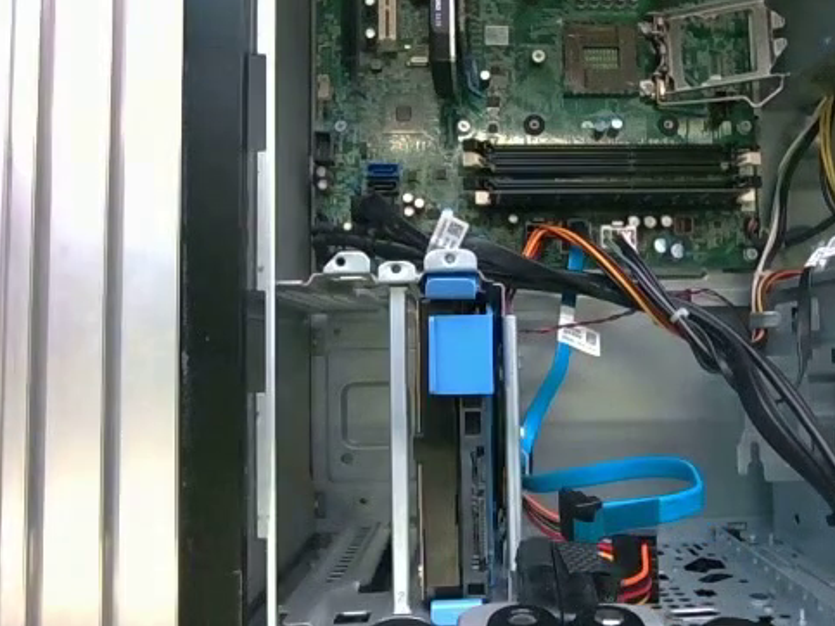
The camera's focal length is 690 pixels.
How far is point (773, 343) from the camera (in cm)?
34.9
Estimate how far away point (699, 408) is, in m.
0.392
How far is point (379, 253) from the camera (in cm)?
31.7
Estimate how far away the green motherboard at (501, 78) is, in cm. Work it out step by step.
Physical size ≈ 22.3 cm
Opposite edges: (315, 78), (728, 78)
Apparent size = 728 − 315 = 413 px
Distance = focal length × physical size ÷ apparent size = 690 × 22.3 ÷ 413 = 37.3 cm
